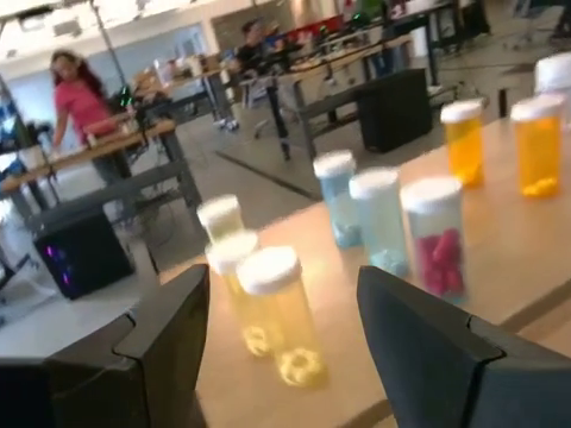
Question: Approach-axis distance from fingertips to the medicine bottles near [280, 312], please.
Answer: Roughly 1.8 inches.

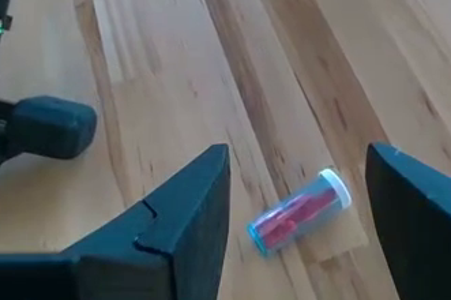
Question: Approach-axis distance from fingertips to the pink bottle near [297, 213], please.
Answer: Roughly 5.1 inches.

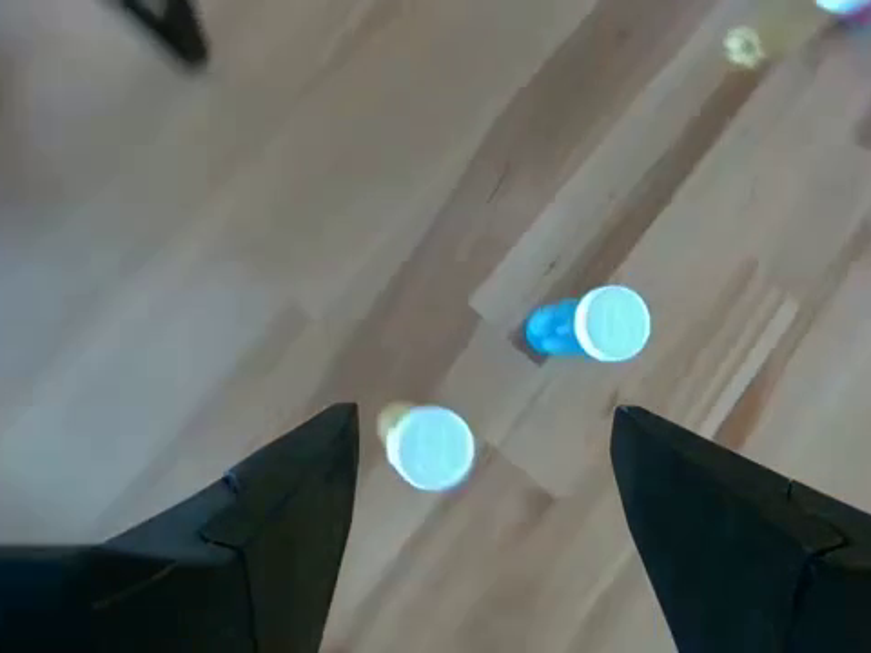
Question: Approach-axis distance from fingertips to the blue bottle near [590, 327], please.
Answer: Roughly 3.9 inches.

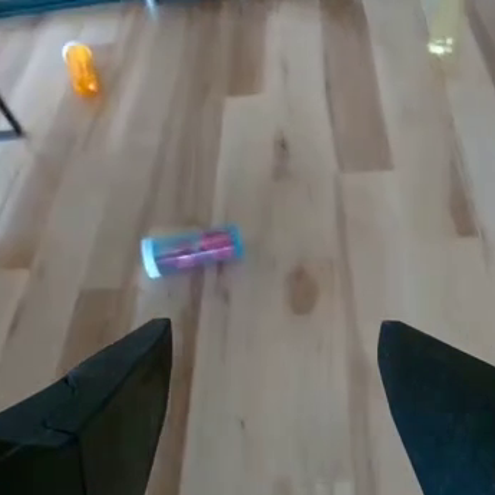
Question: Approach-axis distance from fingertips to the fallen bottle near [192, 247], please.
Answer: Roughly 7.7 inches.

